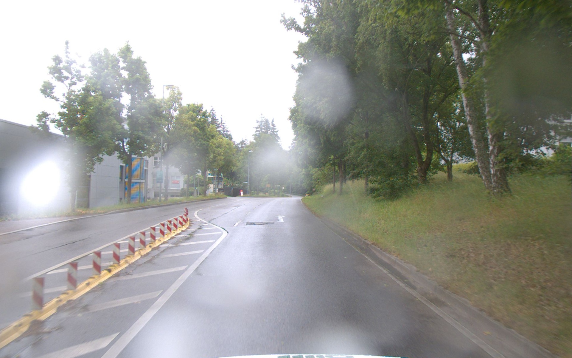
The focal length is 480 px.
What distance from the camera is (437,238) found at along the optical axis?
35.2 feet

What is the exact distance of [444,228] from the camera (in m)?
11.7

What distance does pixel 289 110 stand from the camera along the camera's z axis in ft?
205

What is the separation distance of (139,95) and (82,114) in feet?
27.3

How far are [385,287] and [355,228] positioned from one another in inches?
272

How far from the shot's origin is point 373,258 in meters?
10.1

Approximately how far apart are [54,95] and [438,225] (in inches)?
715

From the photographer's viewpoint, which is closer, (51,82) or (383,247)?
(383,247)

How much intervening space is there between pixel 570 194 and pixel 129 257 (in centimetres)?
1051

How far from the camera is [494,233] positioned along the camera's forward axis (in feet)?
31.4

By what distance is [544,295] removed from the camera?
5549 millimetres

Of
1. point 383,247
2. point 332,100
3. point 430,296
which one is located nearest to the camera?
point 430,296

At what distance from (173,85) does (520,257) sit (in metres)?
35.0

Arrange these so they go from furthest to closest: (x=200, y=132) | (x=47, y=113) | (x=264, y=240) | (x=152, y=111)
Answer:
(x=200, y=132) > (x=152, y=111) > (x=47, y=113) > (x=264, y=240)

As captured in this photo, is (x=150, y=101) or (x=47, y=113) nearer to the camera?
(x=47, y=113)

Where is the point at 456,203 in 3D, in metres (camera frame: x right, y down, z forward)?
(4.79, 0.74, 13.90)

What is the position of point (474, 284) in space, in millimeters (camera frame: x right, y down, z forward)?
(2455, 1379, 6420)

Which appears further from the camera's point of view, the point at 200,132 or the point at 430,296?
the point at 200,132

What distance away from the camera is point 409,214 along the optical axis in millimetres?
15643

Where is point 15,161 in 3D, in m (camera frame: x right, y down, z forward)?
(-17.09, -0.86, 29.94)

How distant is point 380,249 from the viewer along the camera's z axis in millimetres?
10277

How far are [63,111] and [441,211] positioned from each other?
1850 centimetres

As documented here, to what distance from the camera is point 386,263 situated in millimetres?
9307
